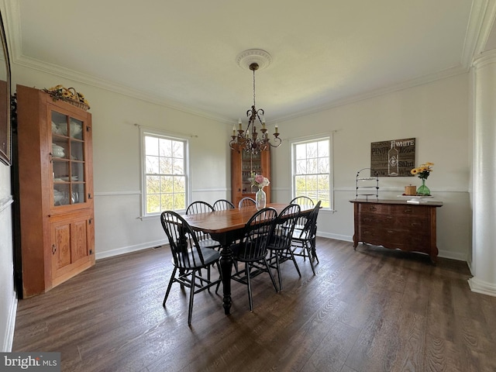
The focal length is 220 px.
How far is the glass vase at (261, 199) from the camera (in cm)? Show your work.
Edges: (260, 188), (260, 209)
Actual size ≈ 31.5 cm
Size in the image = 209 - 188 = 21 px
Depth = focal length × actual size / size in the image = 220 × 31.5 / 21 = 330.0 cm
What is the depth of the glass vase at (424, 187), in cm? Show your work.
Edges: (423, 178), (423, 196)
Actual size ≈ 25.9 cm
Size in the image = 196 - 178 = 18 px
Depth = focal length × actual size / size in the image = 220 × 25.9 / 18 = 316.6 cm
